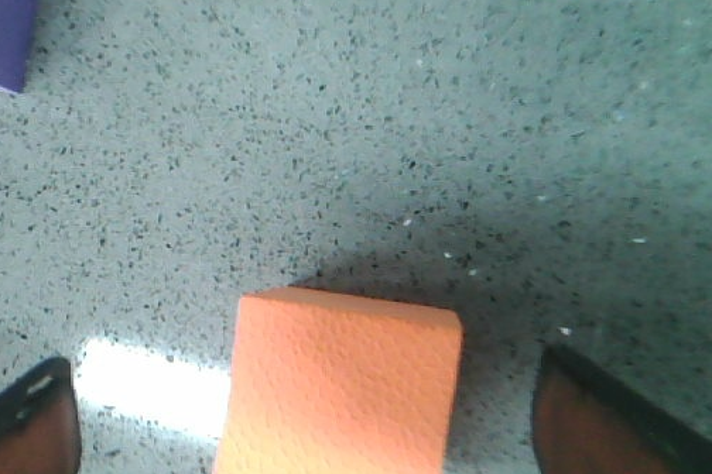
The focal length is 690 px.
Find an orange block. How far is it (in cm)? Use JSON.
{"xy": [331, 450], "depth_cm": 17.9}
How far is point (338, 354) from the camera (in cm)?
18.0
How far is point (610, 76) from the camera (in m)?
0.231
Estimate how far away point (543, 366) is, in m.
0.111
